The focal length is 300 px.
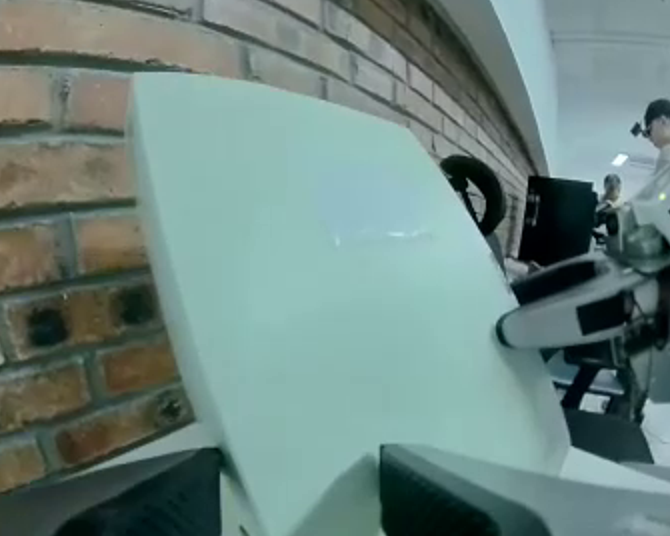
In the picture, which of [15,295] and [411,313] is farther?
[15,295]

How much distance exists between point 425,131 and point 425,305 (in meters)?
0.60

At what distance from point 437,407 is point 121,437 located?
0.29 m

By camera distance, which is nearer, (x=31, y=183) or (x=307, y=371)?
(x=307, y=371)

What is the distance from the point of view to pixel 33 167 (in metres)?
0.15

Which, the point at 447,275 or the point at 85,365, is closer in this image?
the point at 447,275

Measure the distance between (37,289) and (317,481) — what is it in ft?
0.79

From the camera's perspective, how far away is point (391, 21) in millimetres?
466

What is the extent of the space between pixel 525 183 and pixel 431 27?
67.61 inches

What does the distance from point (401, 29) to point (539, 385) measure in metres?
0.61

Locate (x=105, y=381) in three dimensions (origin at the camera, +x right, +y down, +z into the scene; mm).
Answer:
(-203, 99, 211)

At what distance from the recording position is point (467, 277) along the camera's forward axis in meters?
0.15

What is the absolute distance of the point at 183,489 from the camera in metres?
0.06

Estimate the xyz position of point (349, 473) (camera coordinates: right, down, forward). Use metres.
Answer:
(0.006, 0.067, 0.086)

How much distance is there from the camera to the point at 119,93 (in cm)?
19.2

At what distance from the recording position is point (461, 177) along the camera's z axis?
0.60m

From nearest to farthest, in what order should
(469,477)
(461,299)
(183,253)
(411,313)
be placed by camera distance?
(469,477)
(183,253)
(411,313)
(461,299)

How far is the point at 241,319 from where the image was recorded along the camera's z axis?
0.297ft

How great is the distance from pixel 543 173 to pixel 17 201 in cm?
303.1

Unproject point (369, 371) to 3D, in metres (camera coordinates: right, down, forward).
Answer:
(0.013, 0.037, 0.105)

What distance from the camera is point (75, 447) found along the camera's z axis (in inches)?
7.36

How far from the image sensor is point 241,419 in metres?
0.08

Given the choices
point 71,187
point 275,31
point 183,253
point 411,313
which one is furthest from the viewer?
point 275,31
